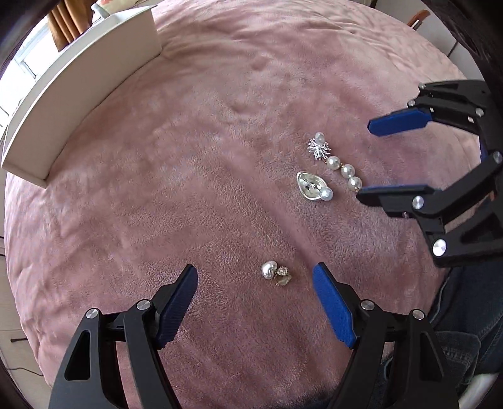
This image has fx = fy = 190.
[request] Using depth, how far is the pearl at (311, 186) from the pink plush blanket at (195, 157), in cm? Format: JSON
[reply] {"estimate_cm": 9.5}
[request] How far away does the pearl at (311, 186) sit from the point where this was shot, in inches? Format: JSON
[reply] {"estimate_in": 5.3}
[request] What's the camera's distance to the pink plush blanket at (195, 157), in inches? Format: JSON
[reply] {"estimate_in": 5.9}
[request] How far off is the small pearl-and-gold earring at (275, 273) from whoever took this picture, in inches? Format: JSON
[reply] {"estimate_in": 5.3}
